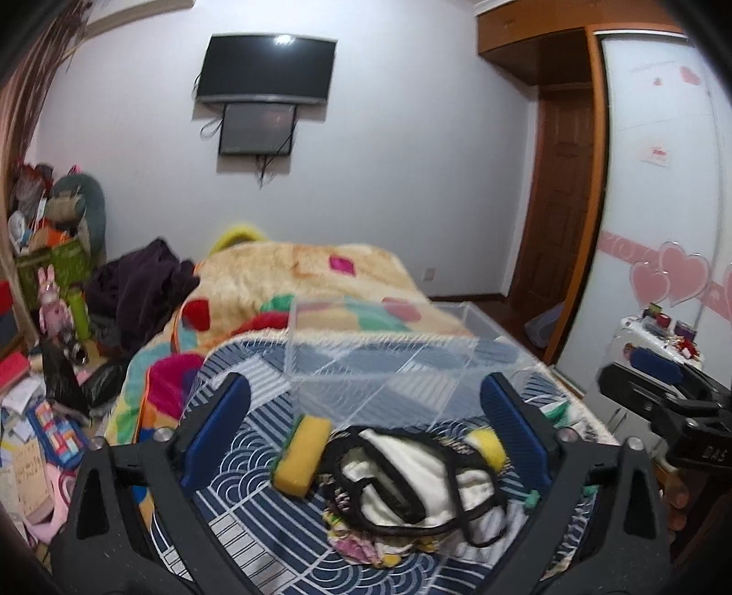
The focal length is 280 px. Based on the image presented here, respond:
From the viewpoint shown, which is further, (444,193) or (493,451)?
(444,193)

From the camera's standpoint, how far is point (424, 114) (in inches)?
59.67

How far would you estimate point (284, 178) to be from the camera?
1.422m

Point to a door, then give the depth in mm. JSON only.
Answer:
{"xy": [558, 206], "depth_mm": 1699}

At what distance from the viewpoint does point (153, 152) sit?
1062 millimetres

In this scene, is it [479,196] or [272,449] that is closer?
[272,449]

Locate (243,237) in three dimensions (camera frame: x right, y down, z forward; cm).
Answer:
(-69.3, -32.5, 144.8)

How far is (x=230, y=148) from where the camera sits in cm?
118.4

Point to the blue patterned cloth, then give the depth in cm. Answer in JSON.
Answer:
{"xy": [256, 462], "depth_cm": 19.5}

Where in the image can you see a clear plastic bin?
(388,362)

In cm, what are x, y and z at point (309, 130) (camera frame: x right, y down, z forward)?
(-31.7, -92.0, 135.0)

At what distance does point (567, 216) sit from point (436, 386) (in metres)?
2.098

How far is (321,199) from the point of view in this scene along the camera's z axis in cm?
154.6

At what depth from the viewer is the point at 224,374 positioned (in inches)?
11.35

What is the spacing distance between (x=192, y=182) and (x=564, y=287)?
2521 mm

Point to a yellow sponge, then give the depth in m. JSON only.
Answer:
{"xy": [299, 460], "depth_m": 0.174}

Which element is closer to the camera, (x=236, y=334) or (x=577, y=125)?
(x=236, y=334)

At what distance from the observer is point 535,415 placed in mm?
78

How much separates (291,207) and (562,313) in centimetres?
157.5

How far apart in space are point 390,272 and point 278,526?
2.760 feet

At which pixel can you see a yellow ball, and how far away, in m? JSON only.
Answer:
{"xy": [490, 445], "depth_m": 0.191}

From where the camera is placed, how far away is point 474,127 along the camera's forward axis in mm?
1661
